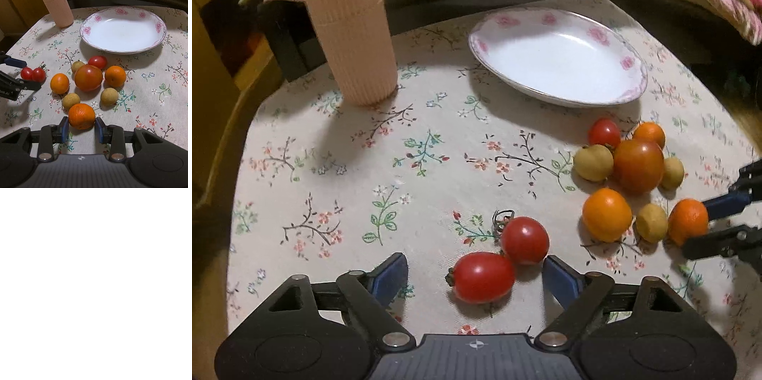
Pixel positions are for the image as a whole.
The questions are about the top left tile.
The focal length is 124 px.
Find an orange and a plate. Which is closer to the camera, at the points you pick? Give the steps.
Orange: pixel (81, 116), depth ≈ 13.3 cm
Plate: pixel (123, 31), depth ≈ 24.0 cm
Comparison: 13.3 < 24.0
Answer: orange
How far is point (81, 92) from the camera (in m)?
0.203
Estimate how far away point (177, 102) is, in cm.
14.1
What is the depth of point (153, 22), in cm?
21.0
